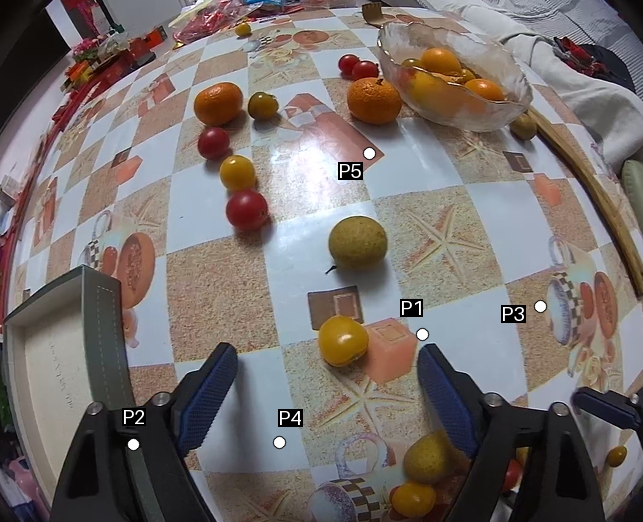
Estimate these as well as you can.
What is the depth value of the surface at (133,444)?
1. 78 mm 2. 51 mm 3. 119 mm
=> 2
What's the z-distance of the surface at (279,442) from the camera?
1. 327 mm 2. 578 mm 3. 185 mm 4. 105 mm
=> 4
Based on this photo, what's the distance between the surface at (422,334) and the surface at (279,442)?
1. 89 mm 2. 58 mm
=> 1
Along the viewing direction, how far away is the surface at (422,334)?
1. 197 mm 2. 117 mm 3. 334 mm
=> 2
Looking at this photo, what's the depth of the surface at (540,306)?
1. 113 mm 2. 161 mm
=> 1
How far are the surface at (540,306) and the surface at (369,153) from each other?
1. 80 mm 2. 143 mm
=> 2
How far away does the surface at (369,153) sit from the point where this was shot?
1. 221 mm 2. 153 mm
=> 2
